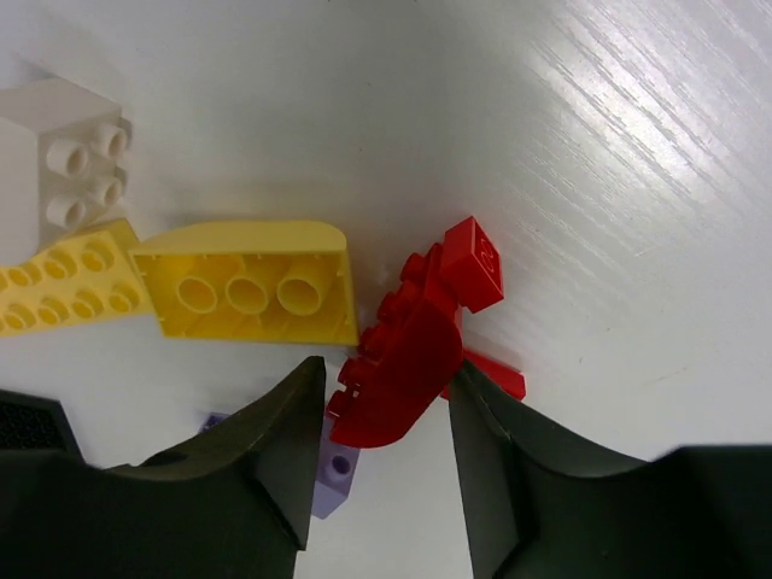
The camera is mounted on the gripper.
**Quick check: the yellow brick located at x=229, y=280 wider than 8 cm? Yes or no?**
No

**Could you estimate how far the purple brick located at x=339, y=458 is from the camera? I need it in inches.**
About 6.7 in

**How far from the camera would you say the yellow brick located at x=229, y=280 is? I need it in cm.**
About 13.5 cm

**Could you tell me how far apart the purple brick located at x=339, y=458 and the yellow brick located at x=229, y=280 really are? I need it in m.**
About 0.077 m

